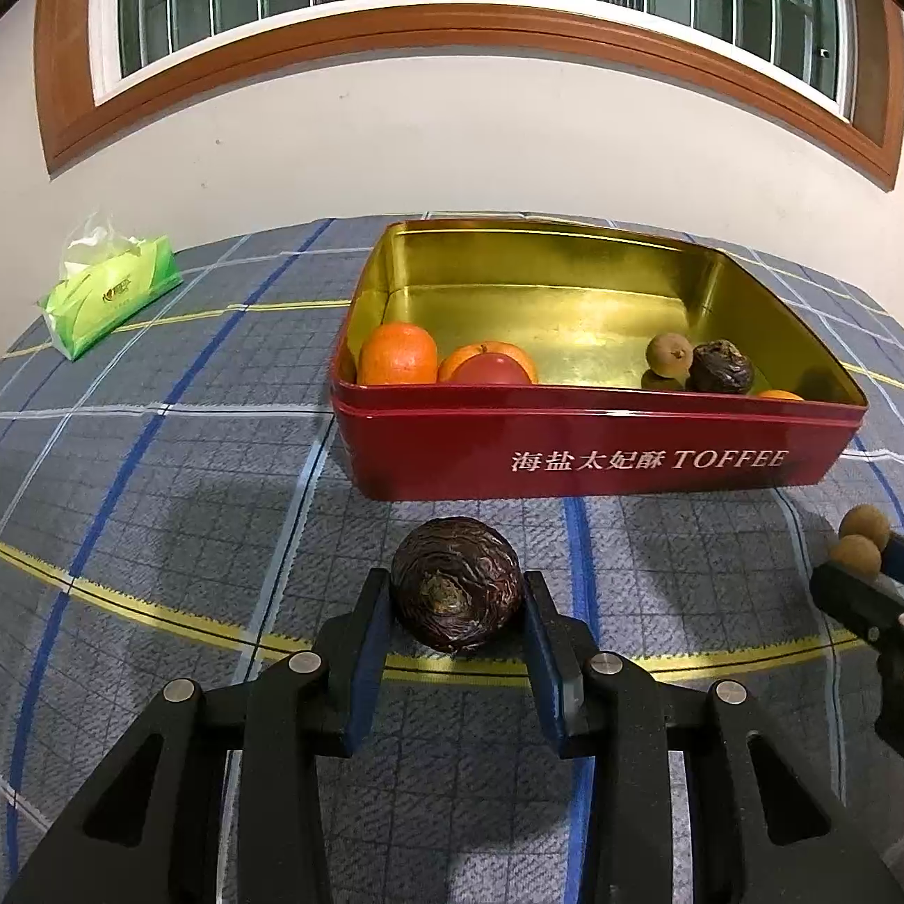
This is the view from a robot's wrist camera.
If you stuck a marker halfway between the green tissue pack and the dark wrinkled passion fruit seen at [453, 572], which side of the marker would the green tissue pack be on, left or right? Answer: left
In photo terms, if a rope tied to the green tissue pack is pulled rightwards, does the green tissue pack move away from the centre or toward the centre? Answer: toward the centre
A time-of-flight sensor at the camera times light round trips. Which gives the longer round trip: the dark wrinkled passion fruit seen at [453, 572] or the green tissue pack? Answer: the green tissue pack
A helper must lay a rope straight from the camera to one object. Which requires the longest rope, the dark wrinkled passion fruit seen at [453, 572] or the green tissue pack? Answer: the green tissue pack
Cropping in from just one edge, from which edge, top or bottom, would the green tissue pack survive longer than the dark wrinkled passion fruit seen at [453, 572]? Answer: bottom
